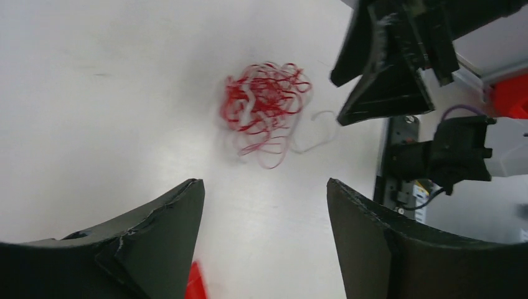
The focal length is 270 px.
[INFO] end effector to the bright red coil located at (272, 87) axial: 10 in
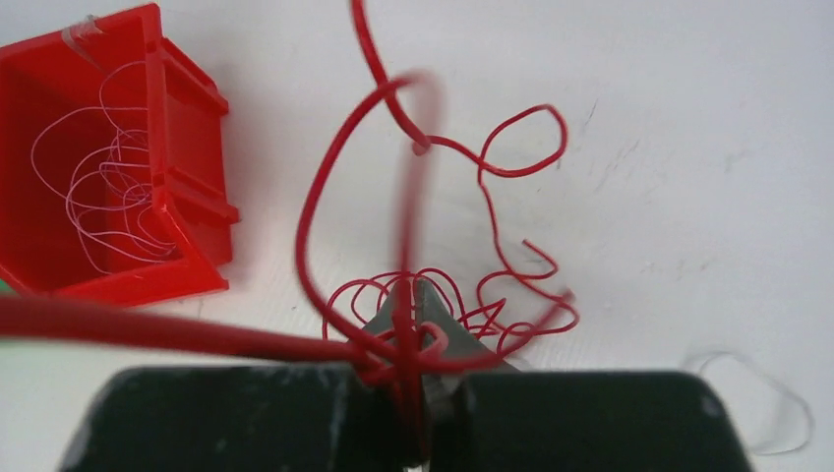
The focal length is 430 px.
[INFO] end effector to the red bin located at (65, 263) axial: 3 in
